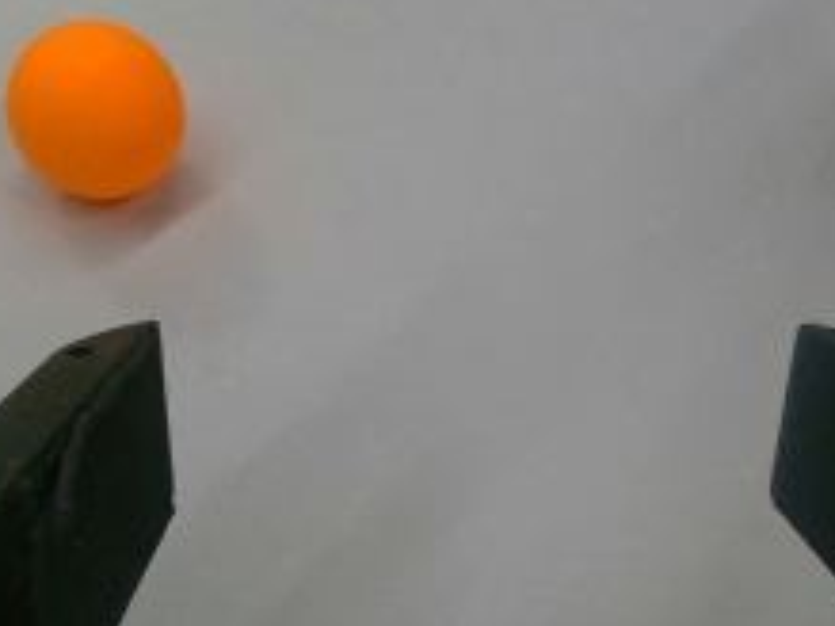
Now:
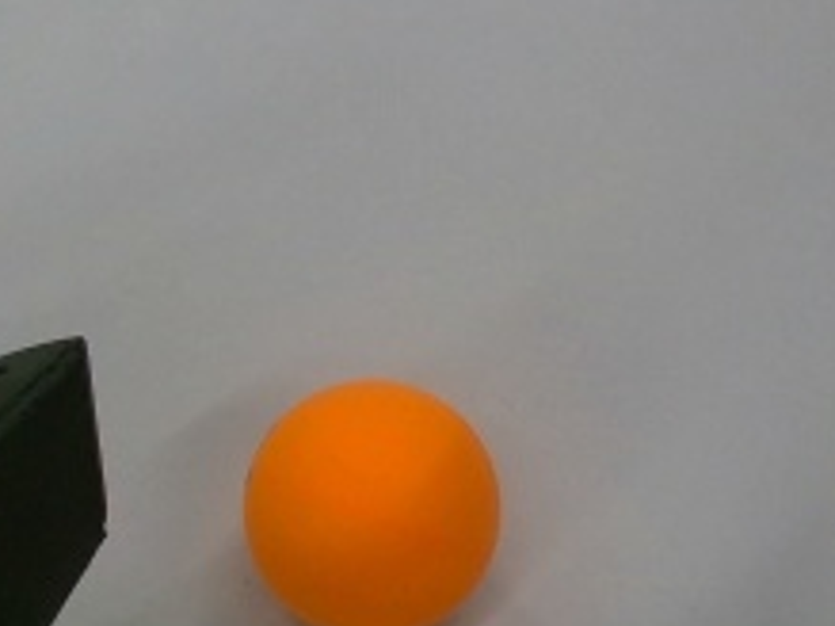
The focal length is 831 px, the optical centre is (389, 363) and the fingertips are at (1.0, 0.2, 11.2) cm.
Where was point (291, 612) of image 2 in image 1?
[46, 177]
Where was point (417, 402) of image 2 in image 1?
[119, 35]
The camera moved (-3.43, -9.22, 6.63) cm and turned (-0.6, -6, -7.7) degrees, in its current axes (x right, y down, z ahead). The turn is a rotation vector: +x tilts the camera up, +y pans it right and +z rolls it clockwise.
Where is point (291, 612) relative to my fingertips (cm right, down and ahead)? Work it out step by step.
In image 1: (46, 177)
Lens distortion: small
Without the rotation = (46, 177) rotated by (0.6, 6, 7.7) degrees = (170, 137)
Parallax in y = 137 − 612 = -475 px
Pixels from centre = 137 − 363 = -226 px
Depth = (focal length × move down − pixels from centre × move ahead) / parallax = (831 × (-9.22) − (-226) × 6.63) / (-475) = (-7661.82 − (-1498.38)) / (-475) = -6163.44 / (-475) = 13.0 cm
Right of the camera = (x − centre x) × depth / focal length = (291 − 389) × 13.0 / 831 = -1.5 cm
Down from the camera = (y − centre y) × depth / focal length = (612 − 363) × 13.0 / 831 = 3.9 cm
From the fingertips = (right, down, depth) − fingertips = (-1.5, 3.9, 13.0) − (1.0, 0.2, 11.2) = (-2.5, 3.7, 1.8) cm
Between the fingers? no
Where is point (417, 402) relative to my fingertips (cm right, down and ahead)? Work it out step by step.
In image 1: (119, 35)
Lens distortion: small
Without the rotation = (119, 35) rotated by (0.6, 6, 7.7) degrees = (257, 6)
Parallax in y = 6 − 402 = -396 px
Pixels from centre = 6 − 363 = -357 px
Depth = (focal length × move down − pixels from centre × move ahead) / parallax = (831 × (-9.22) − (-357) × 6.63) / (-396) = (-7661.82 − (-2366.91)) / (-396) = -5294.91 / (-396) = 13.4 cm
Right of the camera = (x − centre x) × depth / focal length = (417 − 389) × 13.4 / 831 = 0.5 cm
Down from the camera = (y − centre y) × depth / focal length = (402 − 363) × 13.4 / 831 = 0.6 cm
From the fingertips = (right, down, depth) − fingertips = (0.5, 0.6, 13.4) − (1.0, 0.2, 11.2) = (-0.5, 0.4, 2.2) cm
Between the fingers? no
